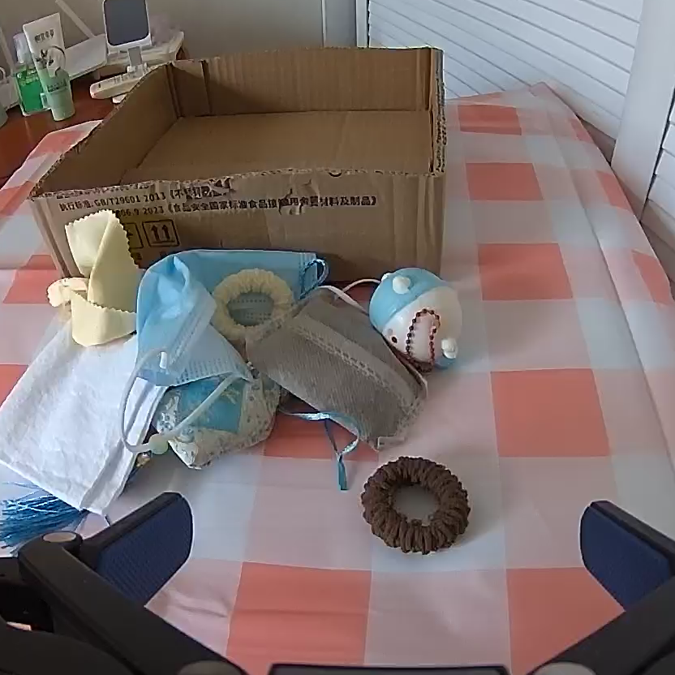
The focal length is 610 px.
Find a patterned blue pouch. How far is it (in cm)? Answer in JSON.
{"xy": [223, 419], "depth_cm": 26.9}
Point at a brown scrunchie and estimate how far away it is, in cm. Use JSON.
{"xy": [415, 505], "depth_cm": 25.8}
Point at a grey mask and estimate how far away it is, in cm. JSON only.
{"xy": [345, 375], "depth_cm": 28.8}
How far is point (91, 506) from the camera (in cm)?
24.4
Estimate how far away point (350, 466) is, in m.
0.277
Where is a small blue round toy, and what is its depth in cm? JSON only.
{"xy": [419, 318], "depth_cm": 29.3}
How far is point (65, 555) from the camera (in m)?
0.085
